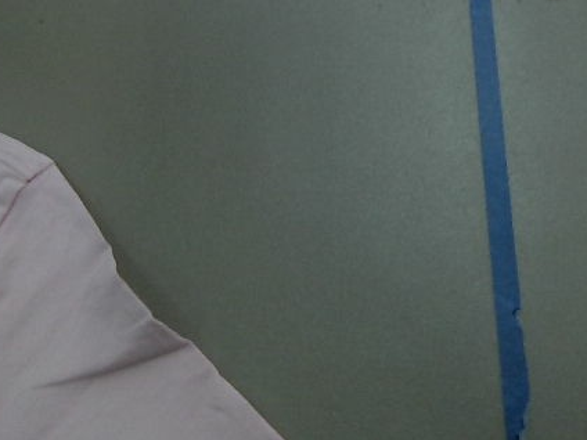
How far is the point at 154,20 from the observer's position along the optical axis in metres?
0.31

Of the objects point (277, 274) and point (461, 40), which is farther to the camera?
point (461, 40)

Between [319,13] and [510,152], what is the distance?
112mm

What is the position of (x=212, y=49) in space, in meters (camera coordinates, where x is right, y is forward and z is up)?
(-0.038, 0.302, 0.081)

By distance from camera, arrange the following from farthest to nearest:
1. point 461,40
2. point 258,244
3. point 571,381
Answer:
1. point 461,40
2. point 258,244
3. point 571,381

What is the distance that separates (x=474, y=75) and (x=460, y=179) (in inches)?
2.03

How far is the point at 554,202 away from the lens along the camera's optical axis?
0.26 meters

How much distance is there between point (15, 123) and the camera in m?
0.30

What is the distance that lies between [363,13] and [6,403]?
8.93 inches

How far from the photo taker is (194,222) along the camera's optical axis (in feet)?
0.89

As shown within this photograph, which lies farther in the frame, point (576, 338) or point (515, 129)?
point (515, 129)

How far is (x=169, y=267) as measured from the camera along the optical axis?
266mm

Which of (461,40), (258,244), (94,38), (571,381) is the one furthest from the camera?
(94,38)

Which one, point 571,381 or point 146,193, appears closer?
point 571,381

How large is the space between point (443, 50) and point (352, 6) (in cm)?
5.0

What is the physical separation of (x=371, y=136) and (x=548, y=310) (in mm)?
101

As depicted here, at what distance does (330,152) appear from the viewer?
10.87 inches

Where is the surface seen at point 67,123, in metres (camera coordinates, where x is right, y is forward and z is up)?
(-0.104, 0.296, 0.044)

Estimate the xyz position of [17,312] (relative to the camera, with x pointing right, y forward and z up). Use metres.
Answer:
(-0.112, 0.266, -0.037)

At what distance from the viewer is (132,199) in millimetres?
279

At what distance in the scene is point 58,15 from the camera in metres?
0.32

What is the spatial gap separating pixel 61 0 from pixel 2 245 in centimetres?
12.9

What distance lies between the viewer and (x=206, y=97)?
11.53 inches
